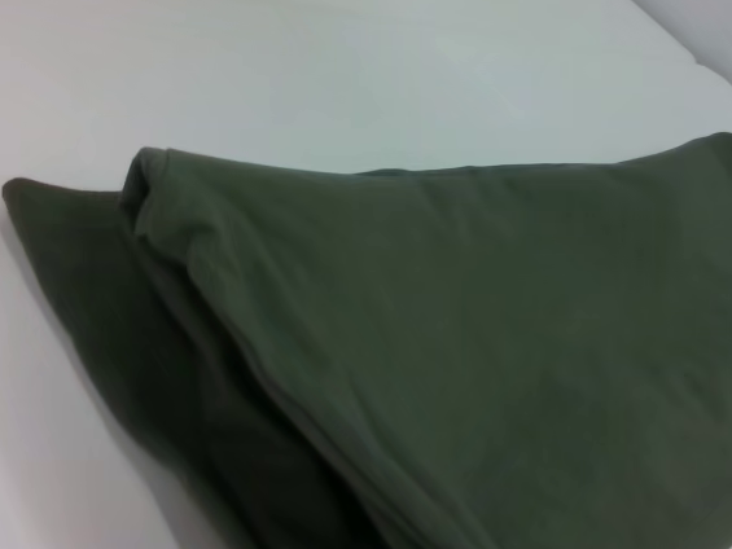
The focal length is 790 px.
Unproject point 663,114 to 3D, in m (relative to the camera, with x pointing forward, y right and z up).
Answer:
(0.712, 0.263, 0.142)

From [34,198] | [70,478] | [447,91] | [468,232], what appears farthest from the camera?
[447,91]

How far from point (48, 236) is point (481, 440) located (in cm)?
17.5

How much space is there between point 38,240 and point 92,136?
0.248ft

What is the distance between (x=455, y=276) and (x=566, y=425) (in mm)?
83

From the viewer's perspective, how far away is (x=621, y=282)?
43.2 centimetres

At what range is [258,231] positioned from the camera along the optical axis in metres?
0.32

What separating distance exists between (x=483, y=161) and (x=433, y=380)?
20.9cm

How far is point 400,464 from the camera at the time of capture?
0.27 m

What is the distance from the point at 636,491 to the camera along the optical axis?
32.0cm

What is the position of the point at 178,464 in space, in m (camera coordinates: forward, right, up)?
(0.239, -0.057, -0.058)

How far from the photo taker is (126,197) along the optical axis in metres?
0.29

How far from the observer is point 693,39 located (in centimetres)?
93.4

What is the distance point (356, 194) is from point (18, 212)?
151 millimetres

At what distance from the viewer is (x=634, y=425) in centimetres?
34.9

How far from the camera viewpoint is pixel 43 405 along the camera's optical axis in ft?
0.77

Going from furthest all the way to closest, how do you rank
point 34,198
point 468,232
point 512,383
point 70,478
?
point 468,232, point 512,383, point 34,198, point 70,478

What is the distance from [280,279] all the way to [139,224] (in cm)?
5.6

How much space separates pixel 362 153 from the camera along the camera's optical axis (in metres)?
0.42

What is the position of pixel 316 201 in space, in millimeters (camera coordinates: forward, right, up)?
(348, -22, 32)

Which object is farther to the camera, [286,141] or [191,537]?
[286,141]

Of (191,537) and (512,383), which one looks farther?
(512,383)
